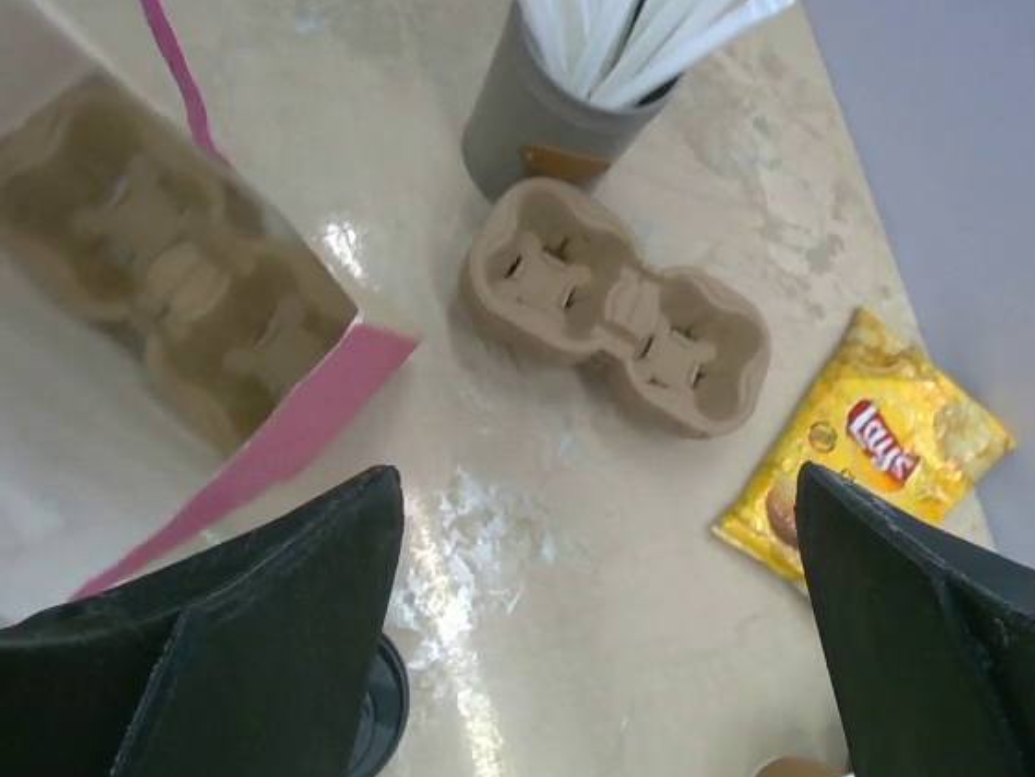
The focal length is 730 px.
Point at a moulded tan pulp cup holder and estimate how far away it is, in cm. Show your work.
Location: (559, 285)
Edges: (480, 236), (762, 377)
Apparent size = sqrt((762 - 480)^2 + (377 - 236)^2) = 315 px
Actual size: about 21.1 cm
Depth = focal length * actual size / apparent size = 730 * 21.1 / 315 = 48.9 cm
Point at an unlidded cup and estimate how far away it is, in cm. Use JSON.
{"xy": [530, 128], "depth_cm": 42.7}
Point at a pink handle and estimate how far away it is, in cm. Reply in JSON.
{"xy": [181, 67], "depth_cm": 45.6}
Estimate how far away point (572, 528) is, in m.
0.505
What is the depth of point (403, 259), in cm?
49.5
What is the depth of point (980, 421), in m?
0.602
